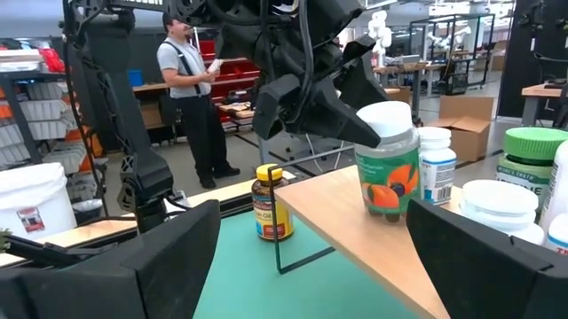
The spot at pixel (317, 71) is how far from the camera?
0.272 m

Compared with the spot at pixel (554, 106), is the spot at pixel (91, 181) closer to the camera? Yes or no?
no

Next: depth of the spot at pixel (327, 222) minus depth of the spot at pixel (156, 267).
0.247 m

